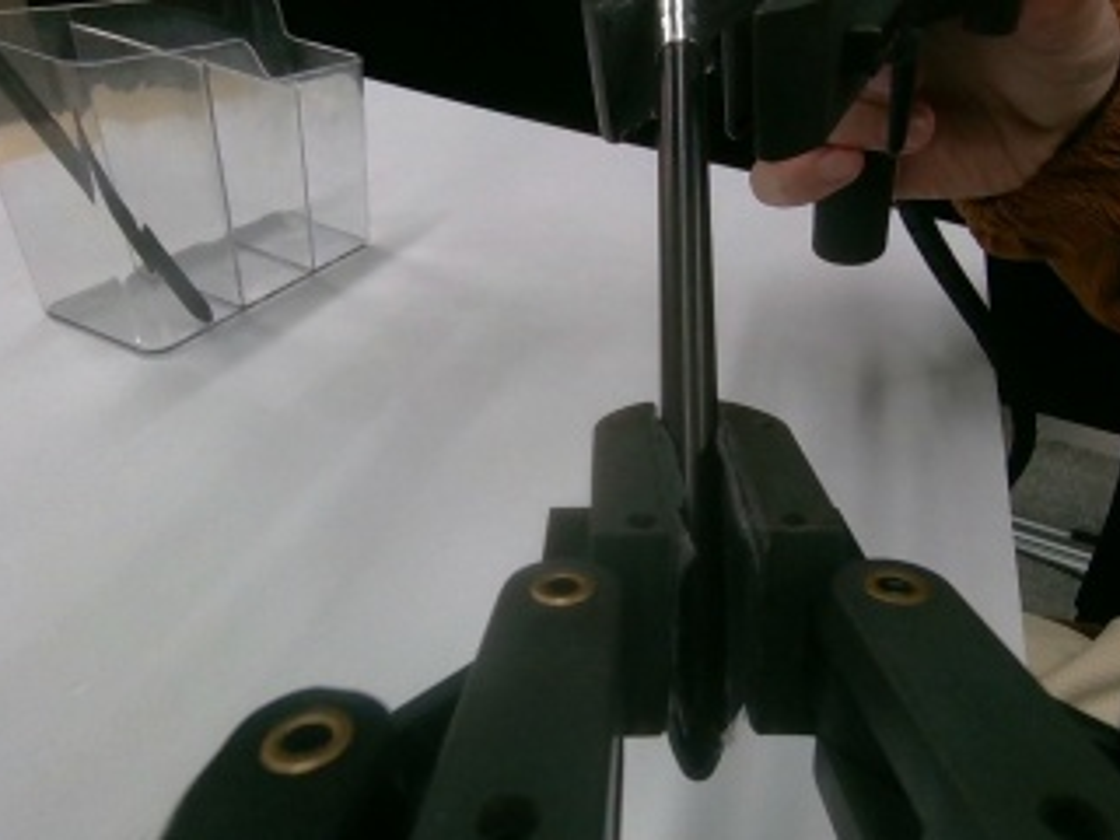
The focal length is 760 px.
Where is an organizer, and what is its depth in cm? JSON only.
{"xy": [173, 120], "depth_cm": 24.5}
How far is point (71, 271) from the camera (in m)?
0.26
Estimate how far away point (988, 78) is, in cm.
22.8
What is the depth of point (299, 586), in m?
0.20
